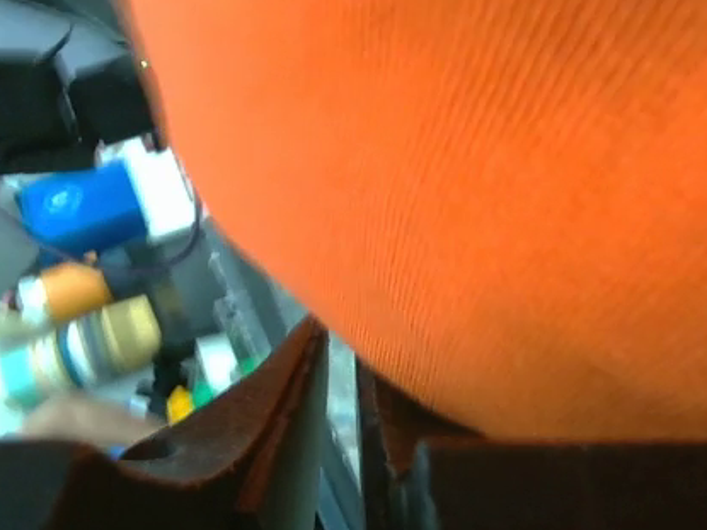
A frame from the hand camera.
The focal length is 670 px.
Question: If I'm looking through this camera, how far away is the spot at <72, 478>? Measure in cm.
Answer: Looks like 4.0 cm.

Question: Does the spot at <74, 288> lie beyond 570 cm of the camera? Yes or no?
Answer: no

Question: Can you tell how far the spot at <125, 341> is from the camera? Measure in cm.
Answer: Its depth is about 291.2 cm.

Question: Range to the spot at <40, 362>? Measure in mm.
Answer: Roughly 2911 mm from the viewpoint.

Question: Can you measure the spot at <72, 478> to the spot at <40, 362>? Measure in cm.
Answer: They're about 319.3 cm apart.

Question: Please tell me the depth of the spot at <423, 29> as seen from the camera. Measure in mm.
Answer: It's 72 mm away.

